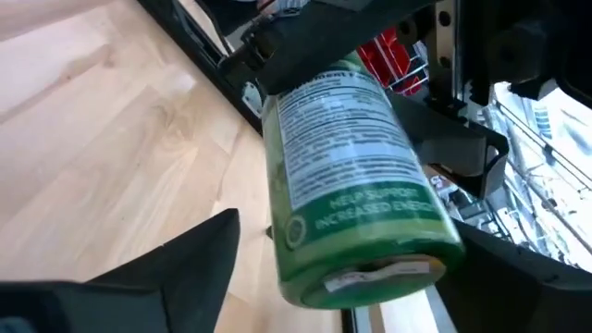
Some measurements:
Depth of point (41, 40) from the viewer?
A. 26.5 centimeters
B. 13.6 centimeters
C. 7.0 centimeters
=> A
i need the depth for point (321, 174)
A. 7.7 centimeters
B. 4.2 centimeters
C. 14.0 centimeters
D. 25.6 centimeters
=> A
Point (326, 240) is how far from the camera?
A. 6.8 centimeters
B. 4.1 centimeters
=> A
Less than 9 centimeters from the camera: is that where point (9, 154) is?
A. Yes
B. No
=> B
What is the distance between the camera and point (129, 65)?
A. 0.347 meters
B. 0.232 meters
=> A
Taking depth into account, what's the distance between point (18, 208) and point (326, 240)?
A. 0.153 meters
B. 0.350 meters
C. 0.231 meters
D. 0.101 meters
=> C
